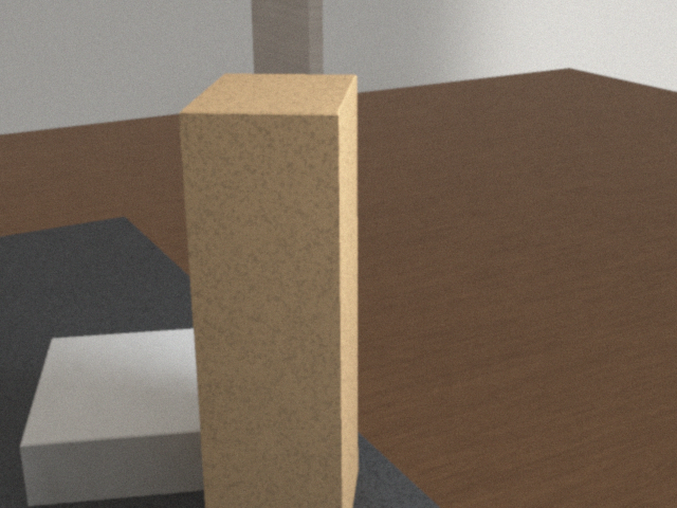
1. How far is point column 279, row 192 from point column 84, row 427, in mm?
190 mm
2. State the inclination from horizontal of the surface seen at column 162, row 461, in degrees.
90 degrees
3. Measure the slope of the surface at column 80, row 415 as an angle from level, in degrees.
0 degrees
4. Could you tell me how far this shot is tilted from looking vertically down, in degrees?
69 degrees
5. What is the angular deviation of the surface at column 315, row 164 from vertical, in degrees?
0 degrees
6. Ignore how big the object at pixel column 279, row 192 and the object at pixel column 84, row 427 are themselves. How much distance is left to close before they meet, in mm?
11 mm
